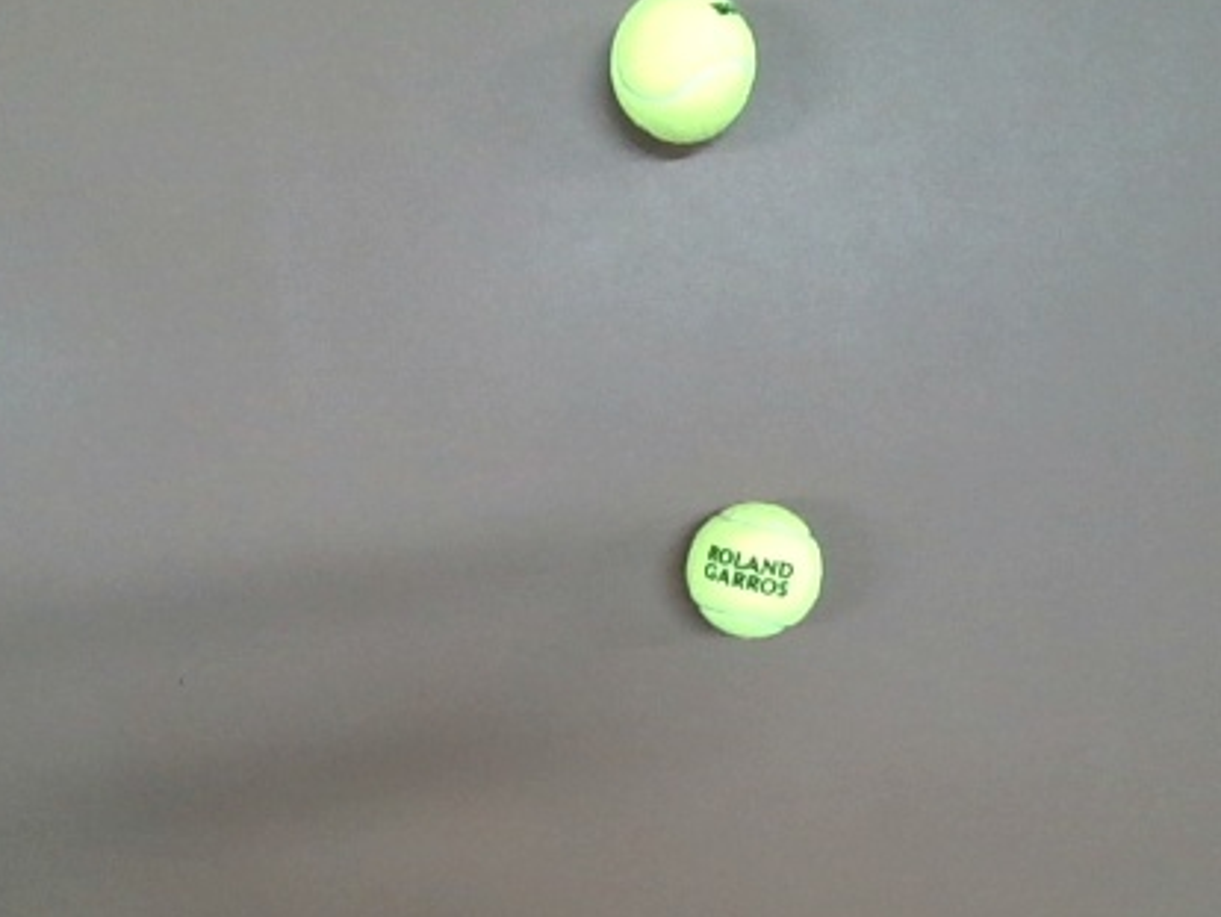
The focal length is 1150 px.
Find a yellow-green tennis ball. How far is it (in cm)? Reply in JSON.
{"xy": [685, 45], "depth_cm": 51.1}
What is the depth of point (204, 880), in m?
0.665
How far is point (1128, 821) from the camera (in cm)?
64.8
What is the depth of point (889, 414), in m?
0.597
